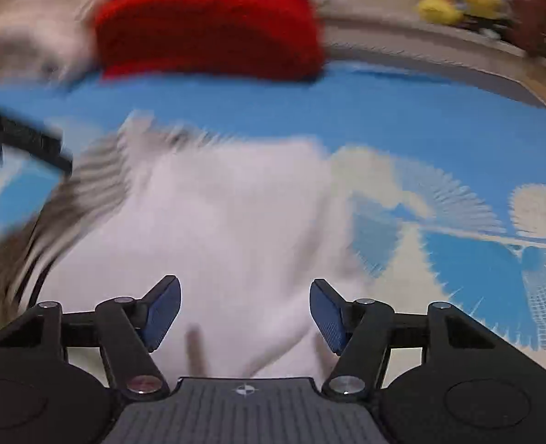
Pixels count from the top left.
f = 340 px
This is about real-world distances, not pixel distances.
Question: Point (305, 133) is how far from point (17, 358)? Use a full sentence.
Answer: The segment joining point (17, 358) and point (305, 133) has a length of 52.1 centimetres.

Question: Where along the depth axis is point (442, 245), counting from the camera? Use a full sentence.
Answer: From the viewpoint of this photo, point (442, 245) is 34.2 centimetres away.

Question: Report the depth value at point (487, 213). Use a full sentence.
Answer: The distance between the lens and point (487, 213) is 38.6 centimetres.

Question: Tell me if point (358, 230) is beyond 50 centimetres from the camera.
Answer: No

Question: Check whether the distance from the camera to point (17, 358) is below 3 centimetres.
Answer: No

